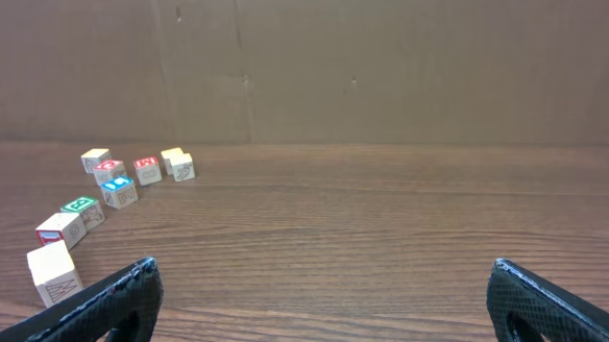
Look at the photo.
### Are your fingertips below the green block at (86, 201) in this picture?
Yep.

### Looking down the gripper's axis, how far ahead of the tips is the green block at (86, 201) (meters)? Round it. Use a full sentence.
Along the gripper's pointing direction, the green block at (86, 201) lies ahead of the fingertips by 0.28 m.

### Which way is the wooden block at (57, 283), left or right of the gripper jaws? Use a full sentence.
Aligning the TCP with the wooden block at (57, 283) requires a shift to the left.

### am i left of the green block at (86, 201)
Nope.

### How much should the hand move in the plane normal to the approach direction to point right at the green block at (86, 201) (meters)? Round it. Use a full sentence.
In gripper coordinates, pointing the fingers straight at the green block at (86, 201) calls for a shift of 0.29 m to the left and 0.15 m down.

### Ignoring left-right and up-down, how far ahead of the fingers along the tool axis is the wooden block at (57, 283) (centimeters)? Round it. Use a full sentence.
The remaining forward travel before the fingers are even with the wooden block at (57, 283) is 15 cm.

